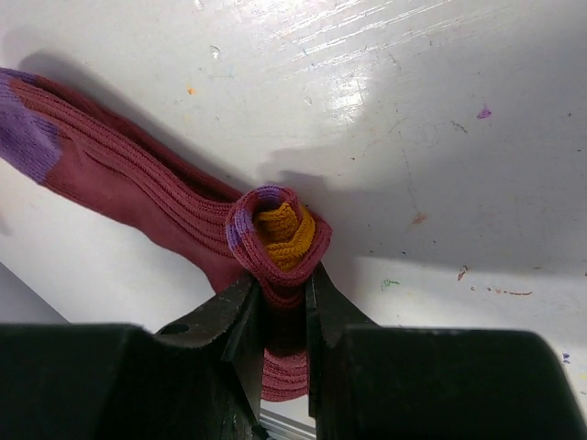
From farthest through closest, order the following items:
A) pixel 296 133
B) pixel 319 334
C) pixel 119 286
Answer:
pixel 119 286
pixel 296 133
pixel 319 334

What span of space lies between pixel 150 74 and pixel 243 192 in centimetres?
5.7

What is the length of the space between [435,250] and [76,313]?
531mm

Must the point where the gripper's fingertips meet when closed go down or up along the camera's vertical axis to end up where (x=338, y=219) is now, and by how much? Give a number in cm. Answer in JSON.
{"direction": "up", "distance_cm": 1.8}

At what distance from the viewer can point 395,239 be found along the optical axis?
13.3cm

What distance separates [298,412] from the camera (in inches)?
12.89

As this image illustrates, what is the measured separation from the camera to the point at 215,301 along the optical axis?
94 millimetres

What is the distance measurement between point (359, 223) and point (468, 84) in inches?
2.45

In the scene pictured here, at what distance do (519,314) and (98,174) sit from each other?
19.4 cm

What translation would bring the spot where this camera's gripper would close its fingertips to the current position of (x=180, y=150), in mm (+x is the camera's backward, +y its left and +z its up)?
(-6, 47, 48)

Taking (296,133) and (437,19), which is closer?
(437,19)

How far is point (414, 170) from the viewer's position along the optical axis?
0.363 feet

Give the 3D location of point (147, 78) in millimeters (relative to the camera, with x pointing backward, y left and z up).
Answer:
(-136, 59, 53)

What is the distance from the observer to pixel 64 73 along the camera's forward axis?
15.7 centimetres

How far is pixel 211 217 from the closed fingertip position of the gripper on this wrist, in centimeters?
3.8

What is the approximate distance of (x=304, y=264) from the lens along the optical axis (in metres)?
0.126

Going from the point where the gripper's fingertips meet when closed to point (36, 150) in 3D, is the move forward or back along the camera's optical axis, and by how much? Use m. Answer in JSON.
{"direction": "forward", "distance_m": 0.029}

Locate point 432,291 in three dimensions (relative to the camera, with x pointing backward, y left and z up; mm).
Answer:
(-142, -52, -29)

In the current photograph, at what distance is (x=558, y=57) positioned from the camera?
3.02 inches

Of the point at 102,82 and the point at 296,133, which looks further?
the point at 102,82

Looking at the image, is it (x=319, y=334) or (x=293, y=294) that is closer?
(x=319, y=334)

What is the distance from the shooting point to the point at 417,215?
12.1 centimetres

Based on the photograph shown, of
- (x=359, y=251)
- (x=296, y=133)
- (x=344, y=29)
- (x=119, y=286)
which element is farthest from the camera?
(x=119, y=286)

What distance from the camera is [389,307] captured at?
0.162 m

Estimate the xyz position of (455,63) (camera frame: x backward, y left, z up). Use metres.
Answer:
(-0.086, -0.037, 0.037)

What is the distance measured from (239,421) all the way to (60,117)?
0.147 meters

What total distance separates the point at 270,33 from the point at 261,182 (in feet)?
0.191
